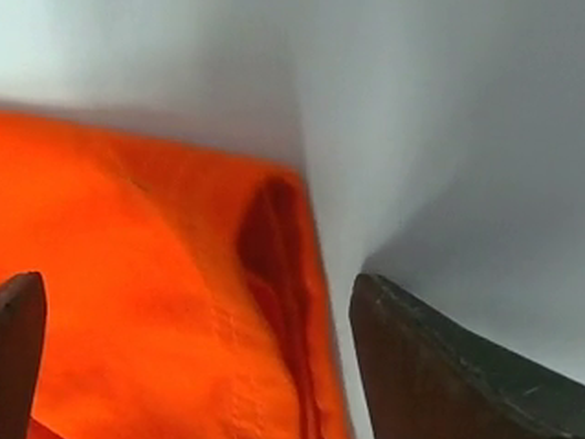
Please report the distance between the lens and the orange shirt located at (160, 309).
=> 0.174 m
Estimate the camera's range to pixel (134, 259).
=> 0.171 m
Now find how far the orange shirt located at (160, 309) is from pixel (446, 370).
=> 0.093 m
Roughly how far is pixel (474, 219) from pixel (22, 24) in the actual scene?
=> 0.116 m
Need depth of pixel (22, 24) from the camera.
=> 0.171 m
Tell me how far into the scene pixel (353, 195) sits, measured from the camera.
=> 0.156 m
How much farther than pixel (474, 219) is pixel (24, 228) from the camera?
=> 0.040 m
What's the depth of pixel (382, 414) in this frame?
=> 0.131 m
